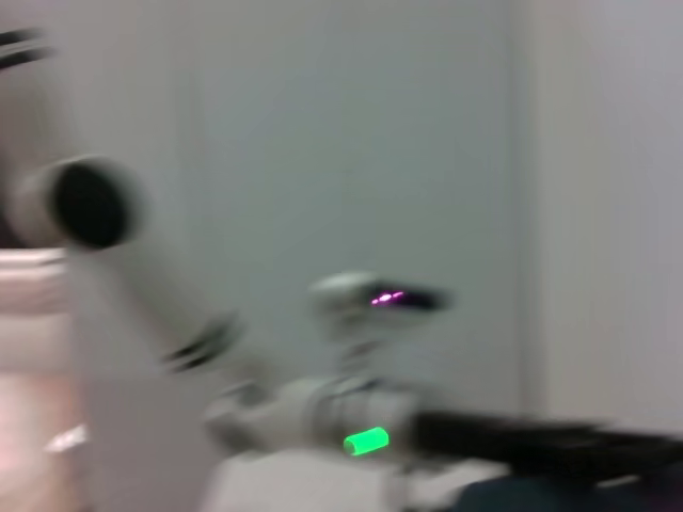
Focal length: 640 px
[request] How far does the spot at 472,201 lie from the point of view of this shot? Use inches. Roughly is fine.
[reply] It's roughly 53 inches from the lens.
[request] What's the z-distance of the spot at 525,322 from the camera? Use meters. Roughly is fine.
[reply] Close to 1.36 meters.
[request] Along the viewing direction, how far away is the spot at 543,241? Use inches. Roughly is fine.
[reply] Roughly 52 inches from the viewpoint.
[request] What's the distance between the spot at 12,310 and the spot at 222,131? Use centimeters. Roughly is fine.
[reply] 208 centimeters
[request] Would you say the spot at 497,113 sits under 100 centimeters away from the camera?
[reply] no
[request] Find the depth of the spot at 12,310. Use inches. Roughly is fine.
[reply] 117 inches.
